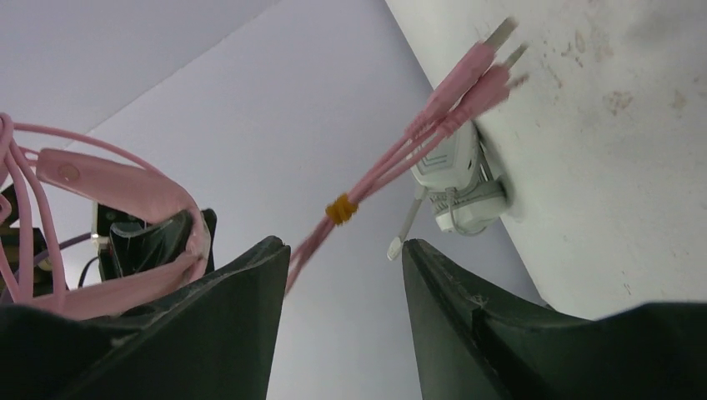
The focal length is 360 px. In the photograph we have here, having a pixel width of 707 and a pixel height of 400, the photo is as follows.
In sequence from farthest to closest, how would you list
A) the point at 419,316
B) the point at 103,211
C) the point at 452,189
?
the point at 452,189, the point at 103,211, the point at 419,316

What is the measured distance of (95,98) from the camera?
781 mm

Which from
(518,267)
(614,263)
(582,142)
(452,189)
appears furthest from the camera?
(518,267)

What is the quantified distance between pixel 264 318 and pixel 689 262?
192mm

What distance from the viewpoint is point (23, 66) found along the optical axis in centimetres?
68.7

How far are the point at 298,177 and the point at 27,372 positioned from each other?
69.0cm

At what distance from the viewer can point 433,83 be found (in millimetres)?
619

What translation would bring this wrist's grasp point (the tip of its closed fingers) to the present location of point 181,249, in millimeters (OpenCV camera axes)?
(-113, 16, 98)

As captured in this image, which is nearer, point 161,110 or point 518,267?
point 518,267

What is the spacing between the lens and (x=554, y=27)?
182 millimetres

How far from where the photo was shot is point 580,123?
20.2 cm

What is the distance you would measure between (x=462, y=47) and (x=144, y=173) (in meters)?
0.304

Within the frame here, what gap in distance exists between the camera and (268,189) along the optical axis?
732 mm

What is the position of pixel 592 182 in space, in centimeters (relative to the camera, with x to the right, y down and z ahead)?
(15.0, -1.0, 22.3)

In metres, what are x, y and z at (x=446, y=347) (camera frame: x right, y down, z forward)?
(0.024, 0.038, 0.092)

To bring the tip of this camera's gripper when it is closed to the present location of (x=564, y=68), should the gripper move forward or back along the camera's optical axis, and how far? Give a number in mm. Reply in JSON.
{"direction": "forward", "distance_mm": 43}

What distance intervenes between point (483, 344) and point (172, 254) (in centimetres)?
23.1

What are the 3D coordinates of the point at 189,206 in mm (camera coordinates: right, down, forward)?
(-114, 5, 255)

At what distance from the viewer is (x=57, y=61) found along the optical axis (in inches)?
27.19

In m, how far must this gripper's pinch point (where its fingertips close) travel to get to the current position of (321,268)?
0.574

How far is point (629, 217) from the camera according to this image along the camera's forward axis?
0.198m

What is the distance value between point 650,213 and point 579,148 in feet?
0.185

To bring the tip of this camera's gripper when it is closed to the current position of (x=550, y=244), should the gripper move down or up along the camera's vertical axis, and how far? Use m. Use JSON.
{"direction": "down", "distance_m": 0.030}

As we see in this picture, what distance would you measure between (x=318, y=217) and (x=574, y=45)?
576 mm

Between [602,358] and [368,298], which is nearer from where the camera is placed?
[602,358]

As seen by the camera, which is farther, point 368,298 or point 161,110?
point 161,110

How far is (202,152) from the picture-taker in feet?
2.503
